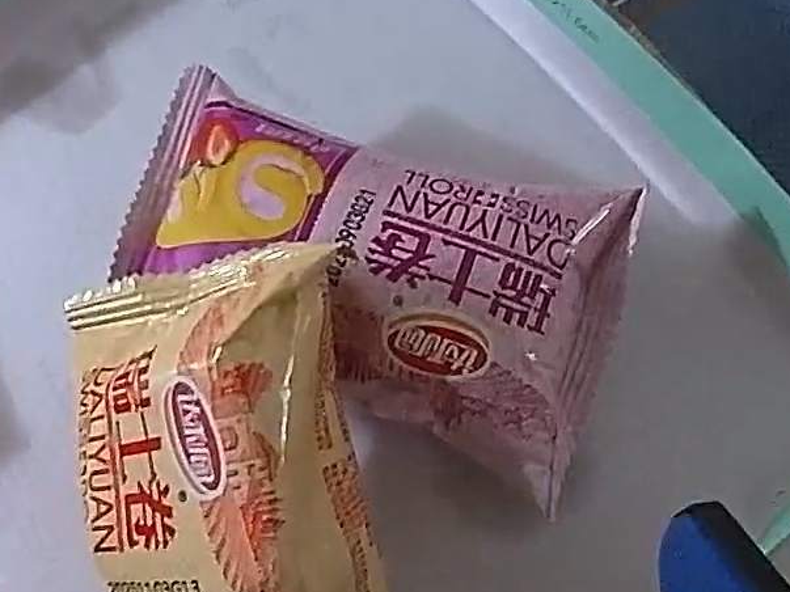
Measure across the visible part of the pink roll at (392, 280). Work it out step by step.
Physical size ≈ 10.1 cm
Edge pixels: (140, 195), (608, 353)
Size in pixels = √((608 − 140)² + (353 − 195)²) = 494 px
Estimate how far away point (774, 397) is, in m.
0.153
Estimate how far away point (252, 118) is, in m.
0.163
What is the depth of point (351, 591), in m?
0.119
